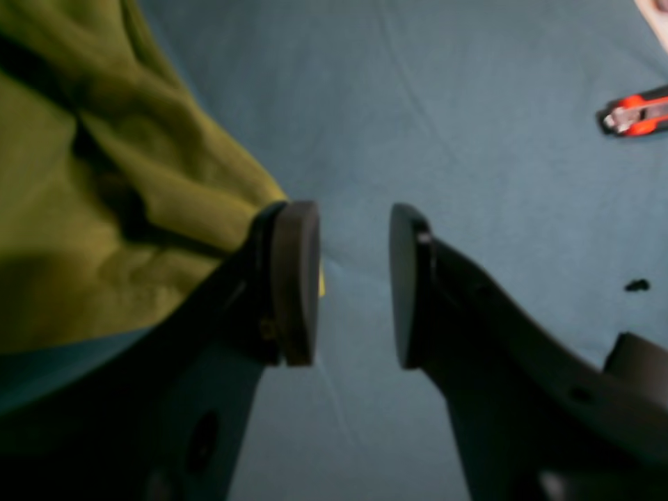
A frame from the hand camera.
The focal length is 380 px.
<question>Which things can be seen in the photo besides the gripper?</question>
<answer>A mustard-coloured cloth, a red and black object, a tiny black piece, a dark object at the right edge and a pale pinkish item in the top right corner, on a blue-grey surface.</answer>
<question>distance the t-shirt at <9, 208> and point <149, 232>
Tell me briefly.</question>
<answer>The direct distance between the t-shirt at <9, 208> and point <149, 232> works out to 52mm.</answer>
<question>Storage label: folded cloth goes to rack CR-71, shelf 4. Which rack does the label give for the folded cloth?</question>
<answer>The label gives rack CR-71.</answer>
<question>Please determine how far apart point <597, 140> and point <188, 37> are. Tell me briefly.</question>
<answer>Point <597, 140> and point <188, 37> sit about 293mm from each other.</answer>
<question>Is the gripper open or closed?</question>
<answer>It is open.</answer>
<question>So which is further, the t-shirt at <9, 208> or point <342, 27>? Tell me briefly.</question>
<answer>Measured from the camera, the farther of the t-shirt at <9, 208> and point <342, 27> is point <342, 27>.</answer>
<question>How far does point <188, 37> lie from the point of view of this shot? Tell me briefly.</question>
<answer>The depth of point <188, 37> is 204mm.</answer>
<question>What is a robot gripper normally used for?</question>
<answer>It is used for grasping, holding and moving objects.</answer>
